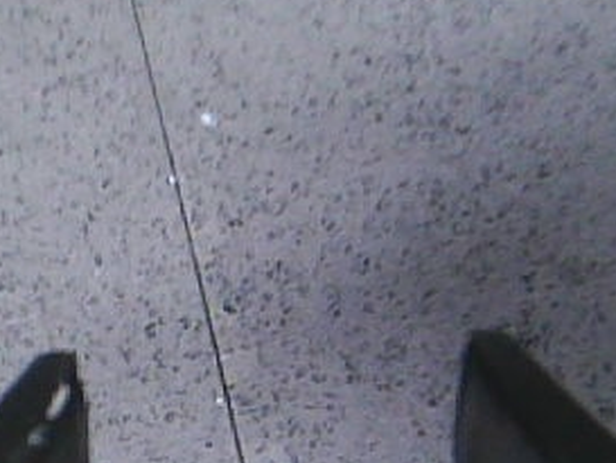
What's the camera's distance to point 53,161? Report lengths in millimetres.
326 mm
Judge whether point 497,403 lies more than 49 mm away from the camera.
yes
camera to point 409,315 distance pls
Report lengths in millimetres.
314 mm
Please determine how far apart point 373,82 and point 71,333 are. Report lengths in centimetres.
11.3 cm
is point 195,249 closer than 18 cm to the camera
no
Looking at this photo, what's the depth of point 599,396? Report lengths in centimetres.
30.7 cm
